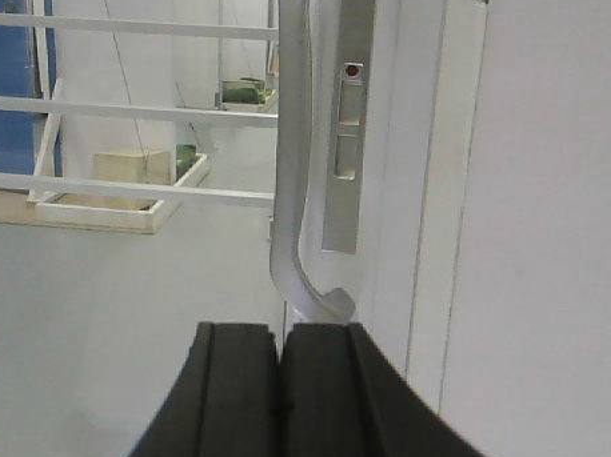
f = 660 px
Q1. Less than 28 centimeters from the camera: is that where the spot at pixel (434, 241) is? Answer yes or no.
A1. No

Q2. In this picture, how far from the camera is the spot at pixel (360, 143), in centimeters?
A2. Maybe 50.5 centimeters.

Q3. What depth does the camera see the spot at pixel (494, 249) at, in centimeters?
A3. It's 52.6 centimeters away.

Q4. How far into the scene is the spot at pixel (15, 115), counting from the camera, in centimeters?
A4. Close to 55.7 centimeters.

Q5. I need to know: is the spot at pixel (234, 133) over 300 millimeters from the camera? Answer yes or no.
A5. Yes

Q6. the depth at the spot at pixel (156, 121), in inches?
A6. The spot at pixel (156, 121) sits about 23.6 inches away.

